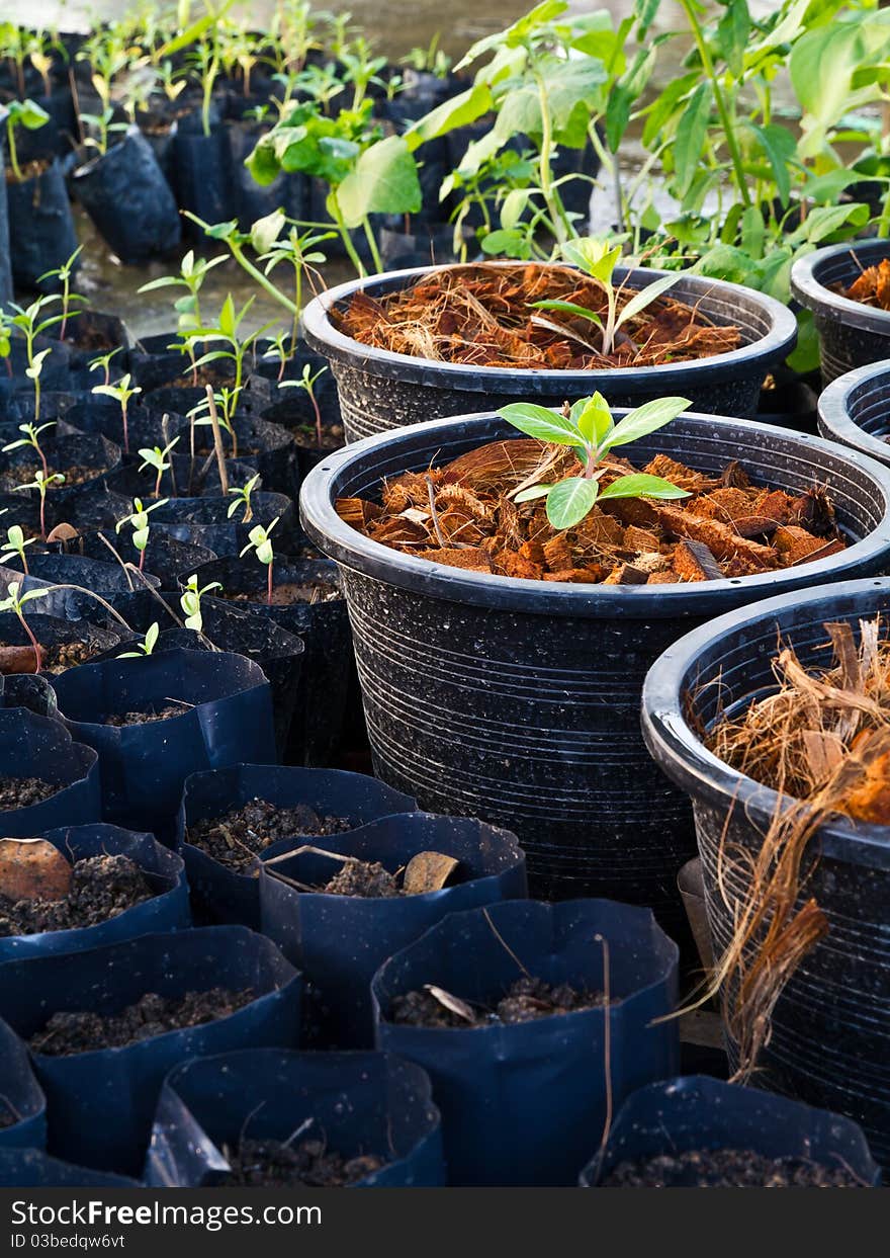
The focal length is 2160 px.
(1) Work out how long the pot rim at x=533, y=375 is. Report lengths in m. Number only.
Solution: 0.292
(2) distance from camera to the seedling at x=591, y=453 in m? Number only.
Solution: 1.097
